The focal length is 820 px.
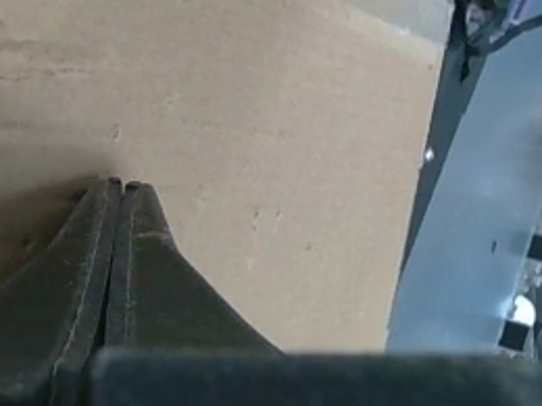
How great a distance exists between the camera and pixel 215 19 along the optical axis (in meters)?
0.161

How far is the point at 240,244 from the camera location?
0.193 m

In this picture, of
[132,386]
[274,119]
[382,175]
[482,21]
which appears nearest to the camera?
[132,386]

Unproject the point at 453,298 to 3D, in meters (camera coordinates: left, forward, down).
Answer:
(-0.143, 0.693, 0.074)

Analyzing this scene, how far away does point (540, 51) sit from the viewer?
80.4 centimetres

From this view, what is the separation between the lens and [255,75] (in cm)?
18.0

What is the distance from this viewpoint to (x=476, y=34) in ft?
1.807

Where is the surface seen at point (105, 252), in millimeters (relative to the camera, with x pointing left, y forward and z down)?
(22, 107, 7)

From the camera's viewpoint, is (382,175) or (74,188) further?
(382,175)

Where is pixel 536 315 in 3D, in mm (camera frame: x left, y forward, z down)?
(-305, 1024, 127)

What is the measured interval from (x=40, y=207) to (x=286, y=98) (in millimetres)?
81

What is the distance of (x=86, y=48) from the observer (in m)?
0.129

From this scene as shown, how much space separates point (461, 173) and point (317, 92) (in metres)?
0.439

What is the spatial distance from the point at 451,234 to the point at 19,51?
1.818 ft

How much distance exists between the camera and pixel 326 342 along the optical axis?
0.251 m

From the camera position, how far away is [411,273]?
1.847ft

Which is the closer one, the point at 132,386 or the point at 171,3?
the point at 132,386

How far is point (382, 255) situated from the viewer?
272 mm

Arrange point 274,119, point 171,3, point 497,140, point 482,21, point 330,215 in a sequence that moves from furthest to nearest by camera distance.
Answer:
1. point 497,140
2. point 482,21
3. point 330,215
4. point 274,119
5. point 171,3

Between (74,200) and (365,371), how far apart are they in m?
0.108

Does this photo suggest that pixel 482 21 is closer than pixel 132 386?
No

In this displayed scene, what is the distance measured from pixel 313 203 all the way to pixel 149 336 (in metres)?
0.142

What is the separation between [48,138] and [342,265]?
0.136 metres
